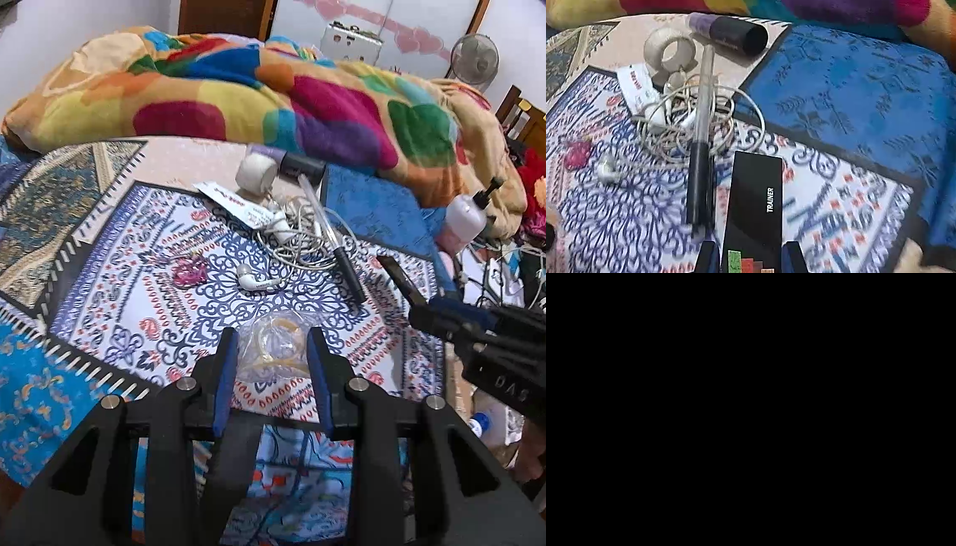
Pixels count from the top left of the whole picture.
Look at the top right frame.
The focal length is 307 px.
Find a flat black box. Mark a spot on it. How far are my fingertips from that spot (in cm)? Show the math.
Where the fingertips would meet: pixel (747, 262), depth ≈ 12.9 cm
Flat black box: pixel (752, 226), depth ≈ 13.4 cm
Ahead = object depth - fingertip depth = 13.4 - 12.9 = 0.5 cm
Right of the fingertips ≈ 0.2 cm
Down from the fingertips ≈ -1.5 cm
Distance = √(ahead² + right² + down²) = √(0.5² + 0.2² + (-1.5)²) = 1.6 cm
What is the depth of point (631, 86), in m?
0.230
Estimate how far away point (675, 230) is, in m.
0.172
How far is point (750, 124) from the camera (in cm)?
19.5
